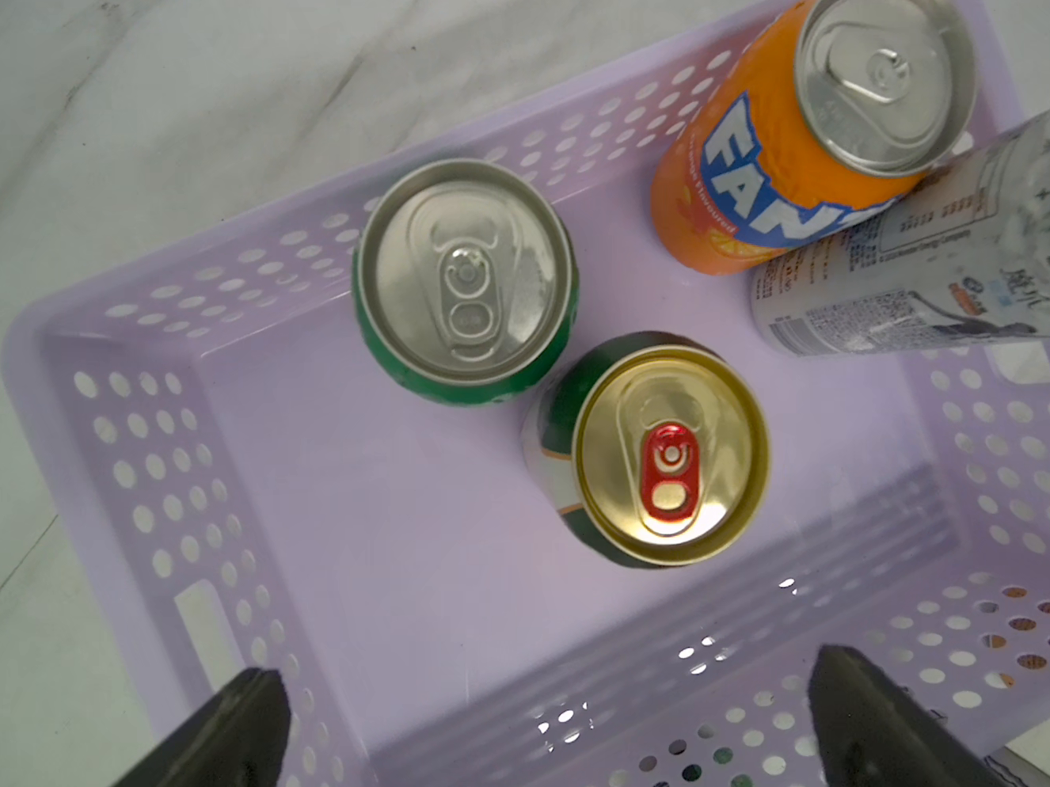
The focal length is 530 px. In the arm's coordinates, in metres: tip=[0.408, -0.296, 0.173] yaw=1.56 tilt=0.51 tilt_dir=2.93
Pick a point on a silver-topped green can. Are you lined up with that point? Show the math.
Silver-topped green can: pixel (466, 282)
Spot straight below the gripper: (480, 510)
Gap right in the image ≈ -0.008 m
Gap up in the image ≈ 0.075 m
Image right, in the arm's axes = (cos(yaw), sin(yaw)) = (cos(1.56), sin(1.56)) = (0.011, 1.000)
Image up, in the arm's axes = (-sin(yaw), cos(yaw)) = (-1.000, 0.011)
Move = gap right · image right + gap up · image up = -0.008 · (0.011, 1.000) + 0.075 · (-1.000, 0.011) = (-0.075, -0.007) m
New position = tip + move = (0.408, -0.296) + (-0.075, -0.007) = (0.333, -0.303) m
Length of the move = √((-0.075)² + (-0.007)²) = 0.075 m
Lined up (within 0.02 m)? 0.075 ≥ 0.02, so no
